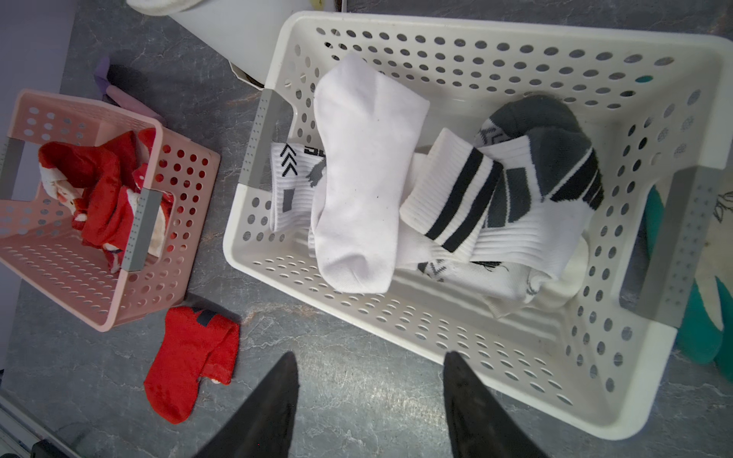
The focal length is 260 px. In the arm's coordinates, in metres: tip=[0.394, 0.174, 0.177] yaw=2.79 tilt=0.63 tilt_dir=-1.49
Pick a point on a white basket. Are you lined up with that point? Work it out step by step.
White basket: at (436, 337)
Spot straight below the gripper: (416, 299)
Error right in the image ≈ 0.020 m
Error up in the image ≈ -0.016 m
Image right, in the arm's axes = (cos(yaw), sin(yaw)) = (cos(2.79), sin(2.79)) = (-0.939, 0.344)
Image up, in the arm's axes = (-sin(yaw), cos(yaw)) = (-0.344, -0.939)
Move = error right · image right + error up · image up = 0.020 · (-0.939, 0.344) + (-0.016) · (-0.344, -0.939) = (-0.013, 0.022) m
New position = tip + move = (0.394, 0.174) + (-0.013, 0.022) = (0.381, 0.196) m
Length of the move = √((-0.013)² + 0.022²) = 0.026 m
Lined up (within 0.02 m)? 0.026 ≥ 0.02, so no
